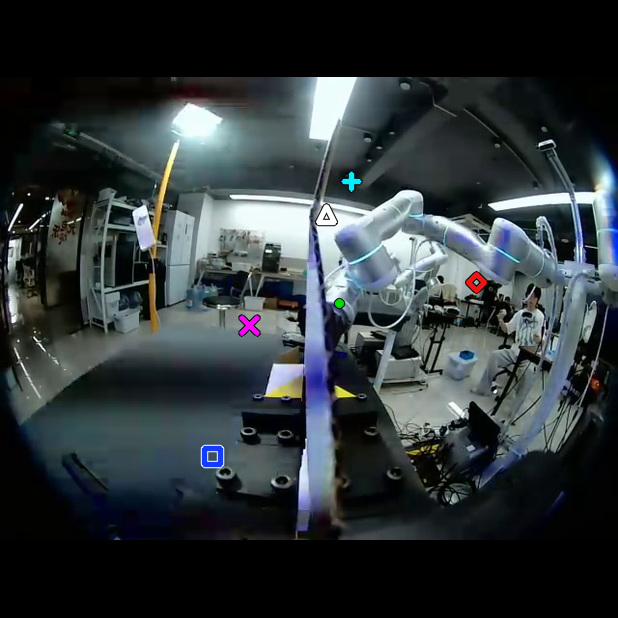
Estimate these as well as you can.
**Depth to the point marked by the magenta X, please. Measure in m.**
I'd estimate 3.02 m.

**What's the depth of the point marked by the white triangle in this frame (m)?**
4.58 m, roughly.

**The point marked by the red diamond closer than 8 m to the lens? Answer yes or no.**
Yes.

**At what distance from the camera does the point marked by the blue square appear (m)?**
I'd say 0.20 m.

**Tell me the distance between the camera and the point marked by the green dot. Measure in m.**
Looks like 0.45 m.

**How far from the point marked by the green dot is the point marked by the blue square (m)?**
Roughly 0.38 m in a straight line.

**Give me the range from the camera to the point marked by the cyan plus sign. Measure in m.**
4.23 m, roughly.

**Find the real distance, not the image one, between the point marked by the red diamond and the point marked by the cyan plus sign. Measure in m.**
4.73 m

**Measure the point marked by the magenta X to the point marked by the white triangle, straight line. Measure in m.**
About 3.22 m.

